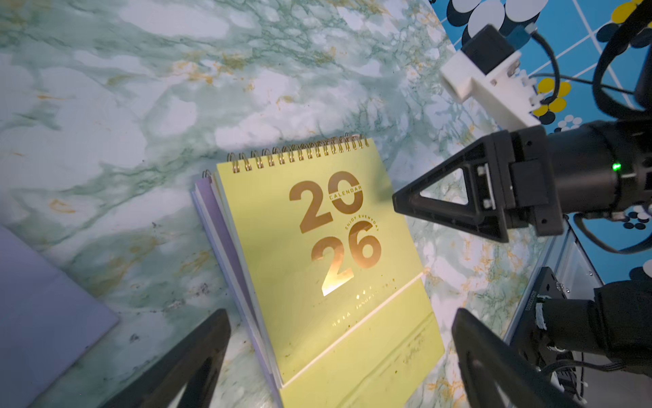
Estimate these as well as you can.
the surface at (412, 320) camera distance ... 0.205 meters
the surface at (177, 292) depth from viewpoint ... 0.154 meters
which nearer the surface at (203, 292) vs the surface at (470, 34) ... the surface at (203, 292)
the surface at (281, 203) depth ... 0.170 meters
